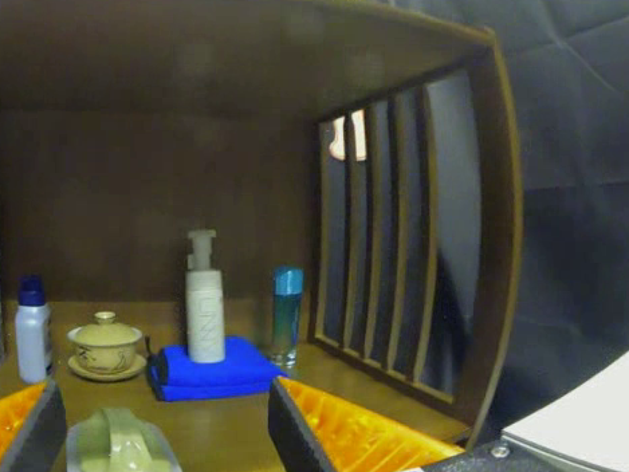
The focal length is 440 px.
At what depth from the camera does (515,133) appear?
0.309m

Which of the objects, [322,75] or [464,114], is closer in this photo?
[322,75]

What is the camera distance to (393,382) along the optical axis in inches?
17.55

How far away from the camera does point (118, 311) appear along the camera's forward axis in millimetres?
507

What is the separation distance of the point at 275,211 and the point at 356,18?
0.359 m

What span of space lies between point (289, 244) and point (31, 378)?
15.12 inches

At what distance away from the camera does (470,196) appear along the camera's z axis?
113.2 cm

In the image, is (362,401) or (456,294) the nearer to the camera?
(362,401)

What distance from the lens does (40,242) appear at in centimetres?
45.8

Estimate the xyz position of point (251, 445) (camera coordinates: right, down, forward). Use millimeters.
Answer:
(-37, 198, 323)

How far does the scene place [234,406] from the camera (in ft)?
1.297

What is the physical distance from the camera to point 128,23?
256 millimetres

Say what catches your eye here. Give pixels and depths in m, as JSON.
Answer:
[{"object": "soap dish", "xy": [124, 468], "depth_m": 0.208}]

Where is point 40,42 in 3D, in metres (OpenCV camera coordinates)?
(-0.200, -0.175, 0.259)

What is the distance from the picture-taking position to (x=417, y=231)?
438 mm

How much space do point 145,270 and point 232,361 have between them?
0.174 meters

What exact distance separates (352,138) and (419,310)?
0.246 m

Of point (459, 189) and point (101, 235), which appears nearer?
point (101, 235)
